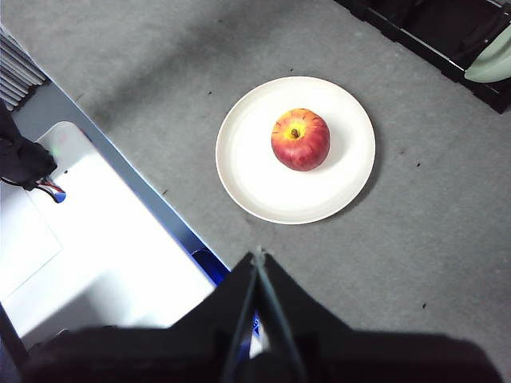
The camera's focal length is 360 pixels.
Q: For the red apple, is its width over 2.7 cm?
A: Yes.
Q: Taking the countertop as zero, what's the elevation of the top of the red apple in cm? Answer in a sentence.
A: It reaches 6 cm.
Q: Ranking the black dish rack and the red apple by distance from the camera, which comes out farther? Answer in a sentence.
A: That's the black dish rack.
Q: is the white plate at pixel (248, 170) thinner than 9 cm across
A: No.
